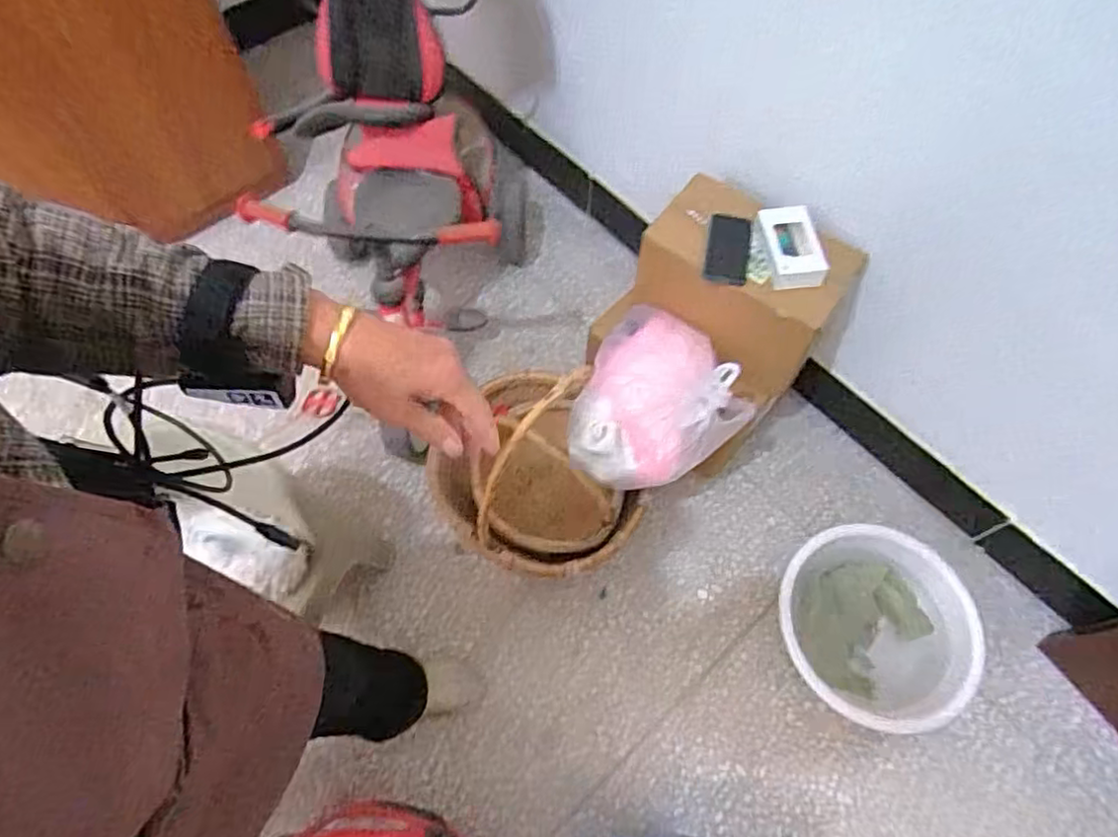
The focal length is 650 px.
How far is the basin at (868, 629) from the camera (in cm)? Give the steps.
Endpoints: (881, 525), (881, 732)
Real size: about 38.1 cm
Apparent size = 732 - 525 = 207 px
Depth = focal length * real size / apparent size = 650 * 38.1 / 207 = 119.6 cm
